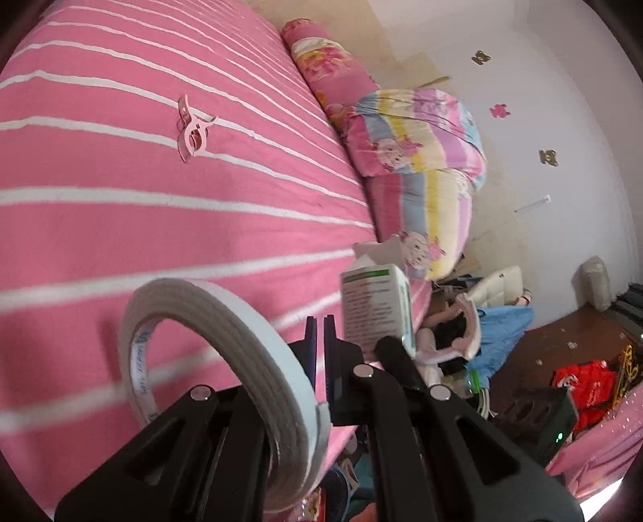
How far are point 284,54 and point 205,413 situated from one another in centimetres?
101.3

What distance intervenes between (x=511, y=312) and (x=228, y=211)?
1404mm

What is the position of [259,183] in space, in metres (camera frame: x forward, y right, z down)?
(0.299, -0.077, -0.099)

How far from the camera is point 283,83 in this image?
19.90 inches

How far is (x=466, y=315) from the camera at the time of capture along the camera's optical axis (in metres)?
0.895

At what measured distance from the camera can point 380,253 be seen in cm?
19.2

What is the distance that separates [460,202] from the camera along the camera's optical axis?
23.89 inches

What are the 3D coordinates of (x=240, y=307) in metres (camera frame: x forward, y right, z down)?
(0.067, -0.023, 0.013)

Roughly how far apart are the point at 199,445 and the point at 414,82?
2.346 metres

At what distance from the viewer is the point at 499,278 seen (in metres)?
1.073

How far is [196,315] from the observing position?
0.212 ft

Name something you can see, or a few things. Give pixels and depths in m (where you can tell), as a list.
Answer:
- white tape roll [248, 341]: 0.061 m
- red bag [582, 381]
- pink striped bed [120, 224]: 0.134 m
- pink clothes peg [191, 130]: 0.206 m

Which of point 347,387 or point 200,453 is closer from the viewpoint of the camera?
point 200,453

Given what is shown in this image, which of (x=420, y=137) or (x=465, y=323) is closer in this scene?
(x=420, y=137)

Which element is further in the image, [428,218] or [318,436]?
[428,218]

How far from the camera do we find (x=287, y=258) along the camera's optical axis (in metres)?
0.303

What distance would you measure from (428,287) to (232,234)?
1.145 m

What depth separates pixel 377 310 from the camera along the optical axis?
0.526ft
